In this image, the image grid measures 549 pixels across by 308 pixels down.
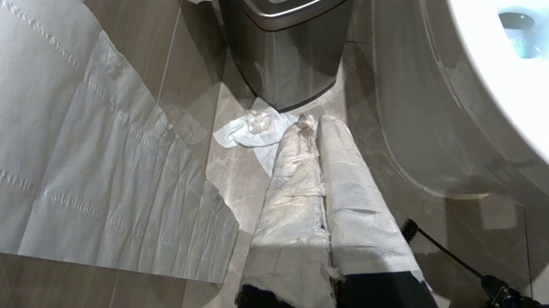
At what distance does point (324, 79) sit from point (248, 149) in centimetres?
20.0

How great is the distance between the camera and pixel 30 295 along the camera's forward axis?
272 mm

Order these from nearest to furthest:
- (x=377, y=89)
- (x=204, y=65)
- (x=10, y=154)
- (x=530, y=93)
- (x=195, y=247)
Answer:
1. (x=10, y=154)
2. (x=530, y=93)
3. (x=195, y=247)
4. (x=204, y=65)
5. (x=377, y=89)

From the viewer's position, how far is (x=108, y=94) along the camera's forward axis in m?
0.180

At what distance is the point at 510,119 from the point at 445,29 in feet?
0.362

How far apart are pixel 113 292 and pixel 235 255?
303 mm

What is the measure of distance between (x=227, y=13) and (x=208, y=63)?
0.363ft

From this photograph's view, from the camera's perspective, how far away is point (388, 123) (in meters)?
0.711

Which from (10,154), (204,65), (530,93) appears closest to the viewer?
(10,154)

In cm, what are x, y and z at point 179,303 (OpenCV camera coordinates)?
(-16.0, 25.2, 63.5)

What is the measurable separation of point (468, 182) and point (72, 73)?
0.606 m

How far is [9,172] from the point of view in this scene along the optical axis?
126mm

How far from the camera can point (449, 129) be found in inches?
20.76

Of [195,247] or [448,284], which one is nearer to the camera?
[195,247]

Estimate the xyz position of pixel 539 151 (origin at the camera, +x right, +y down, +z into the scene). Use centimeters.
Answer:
(20.9, -0.2, 29.3)

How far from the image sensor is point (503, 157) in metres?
0.346

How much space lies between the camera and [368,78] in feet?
2.569

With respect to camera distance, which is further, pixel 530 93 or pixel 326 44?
pixel 326 44

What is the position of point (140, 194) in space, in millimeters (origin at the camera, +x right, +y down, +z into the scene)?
(-81, 25, 229)

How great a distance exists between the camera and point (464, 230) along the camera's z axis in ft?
2.233

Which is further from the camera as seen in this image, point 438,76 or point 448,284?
point 448,284

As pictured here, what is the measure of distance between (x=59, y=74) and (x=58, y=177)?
41mm

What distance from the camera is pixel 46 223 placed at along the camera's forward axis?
145 millimetres
